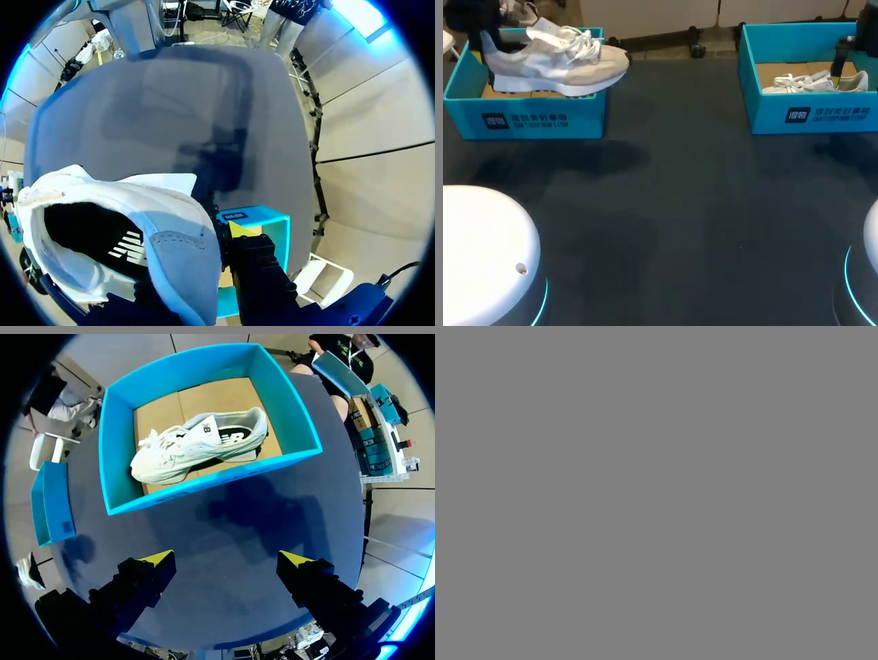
the white shoe at (200,442) vs point (133,549), which is further away
Answer in JSON. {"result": "point (133,549)"}
Next: point (127,554) or point (207,435), which is closer to the camera? Answer in JSON. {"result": "point (207,435)"}
Which is at a greater distance from the camera, point (201,451) or point (246,600)? Answer in JSON. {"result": "point (246,600)"}
Tell me if point (240,383) is beyond 19 centimetres from the camera. Answer in JSON. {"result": true}
Depth estimate for point (338,478), please. Give it in centimeters. A rough figure will do. Answer in JSON. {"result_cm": 33}
